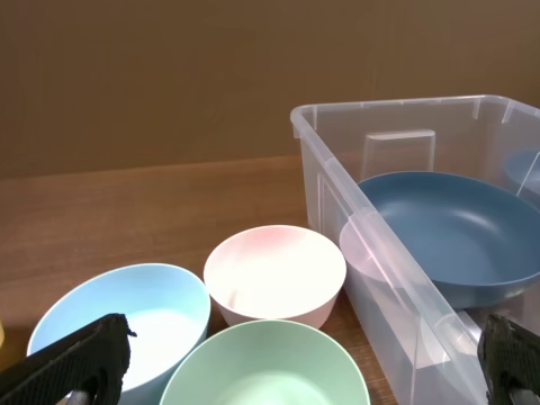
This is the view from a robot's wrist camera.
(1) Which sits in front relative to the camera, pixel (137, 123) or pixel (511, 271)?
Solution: Pixel (511, 271).
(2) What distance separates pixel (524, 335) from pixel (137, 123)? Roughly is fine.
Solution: ~0.58 m.
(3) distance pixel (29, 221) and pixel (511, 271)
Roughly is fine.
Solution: ~0.55 m.
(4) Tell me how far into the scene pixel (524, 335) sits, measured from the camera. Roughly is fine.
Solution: ~0.07 m.
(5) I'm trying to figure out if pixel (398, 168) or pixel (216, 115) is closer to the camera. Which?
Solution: Pixel (398, 168).
